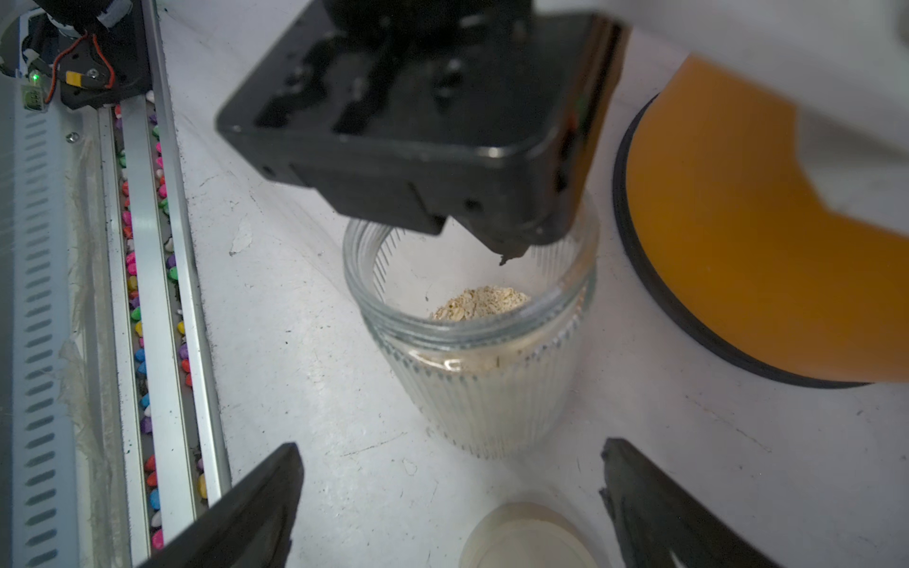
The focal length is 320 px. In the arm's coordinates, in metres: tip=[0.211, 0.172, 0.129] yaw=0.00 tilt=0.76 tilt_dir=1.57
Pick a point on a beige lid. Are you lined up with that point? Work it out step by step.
Beige lid: pixel (522, 537)
Where the gripper would land, going straight down: (449, 418)
Gap right in the picture ~ 0.041 m
Gap up in the picture ~ -0.055 m
Picture right, in the arm's axes = (cos(yaw), sin(yaw)) = (cos(0.00), sin(0.00)) = (1.000, 0.000)
Picture up, in the arm's axes = (-sin(yaw), cos(yaw)) = (0.000, 1.000)
Move = gap right * picture right + gap up * picture up = 0.041 * (1.000, 0.000) + (-0.055) * (0.000, 1.000) = (0.041, -0.055) m
Target = tip + move = (0.211, 0.172) + (0.041, -0.055) = (0.252, 0.117) m
Distance to move = sqrt(0.041**2 + (-0.055)**2) = 0.069 m
Lined up (within 0.02 m)? 0.069 >= 0.02, so no
